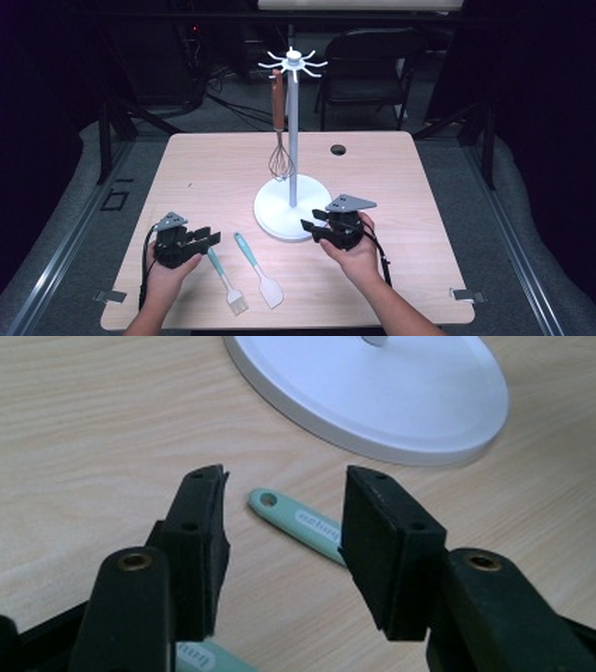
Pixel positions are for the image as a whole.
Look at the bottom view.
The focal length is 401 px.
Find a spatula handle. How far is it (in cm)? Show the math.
Location: (296, 521)
Edge pixels: (293, 536), (308, 509)
Size in pixels = sqrt((308 - 293)^2 + (536 - 509)^2) = 31 px
Real size ≈ 1.5 cm
Distance = focal length * real size / size in pixels = 401 * 1.5 / 31 = 19.4 cm
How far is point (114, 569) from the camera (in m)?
0.07
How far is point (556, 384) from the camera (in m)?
0.34
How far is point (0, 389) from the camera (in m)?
0.19
